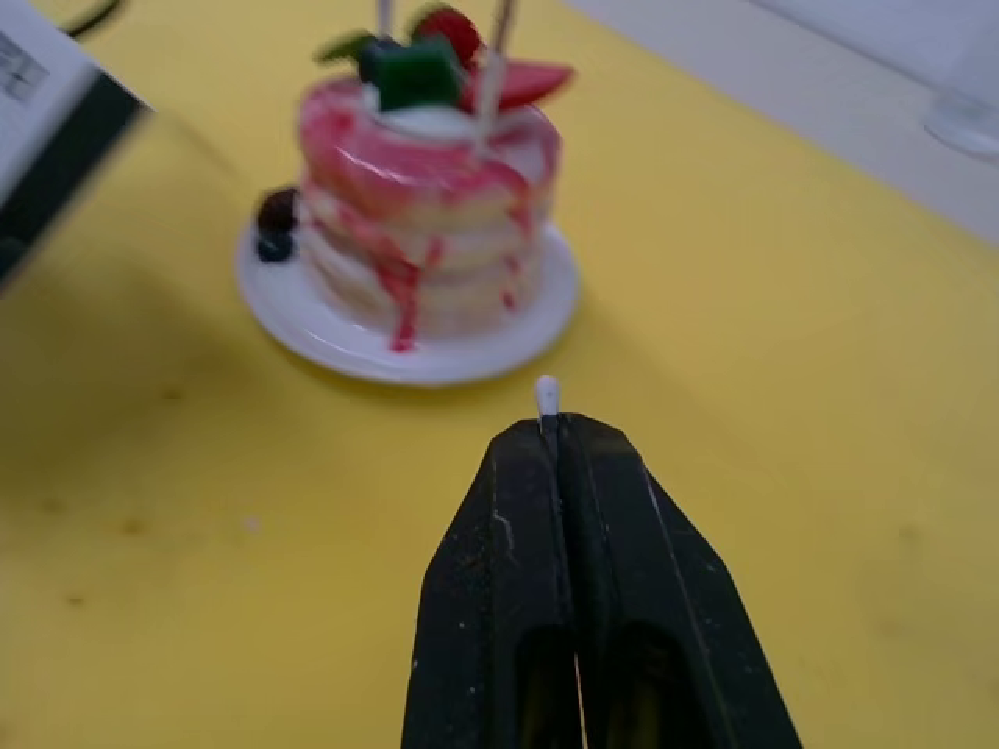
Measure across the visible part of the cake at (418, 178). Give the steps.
Physical size ≈ 7.2 cm
Edges: (305, 163), (551, 197)
Apparent size = √((551 − 305)² + (197 − 163)²) = 248 px
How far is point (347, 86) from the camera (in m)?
0.175
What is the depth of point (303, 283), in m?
0.202
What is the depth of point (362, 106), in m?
0.166
